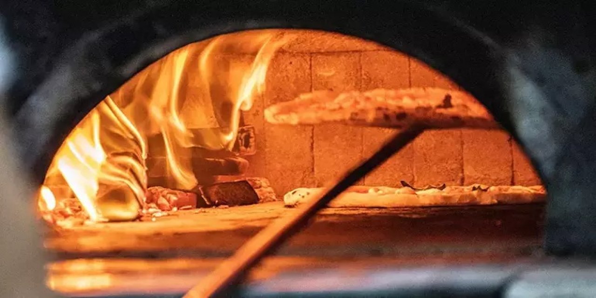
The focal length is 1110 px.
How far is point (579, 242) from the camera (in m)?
1.068
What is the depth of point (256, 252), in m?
1.043
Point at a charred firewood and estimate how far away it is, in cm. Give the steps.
Pixel: (229, 193)
Edges: (198, 193), (258, 195)
Apparent size = sqrt((258 - 198)**2 + (195 - 193)**2) = 60 px
Physical size ~ 7.4 cm
Distance from the camera = focal length * physical size / apparent size = 1110 * 7.4 / 60 = 136.9 cm
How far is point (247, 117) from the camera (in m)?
1.438
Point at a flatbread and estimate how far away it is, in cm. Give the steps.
Pixel: (421, 195)
Edges: (283, 197), (545, 193)
Apparent size = sqrt((545 - 283)**2 + (197 - 193)**2) = 262 px
Physical size ~ 31.1 cm
Distance from the camera = focal length * physical size / apparent size = 1110 * 31.1 / 262 = 131.8 cm
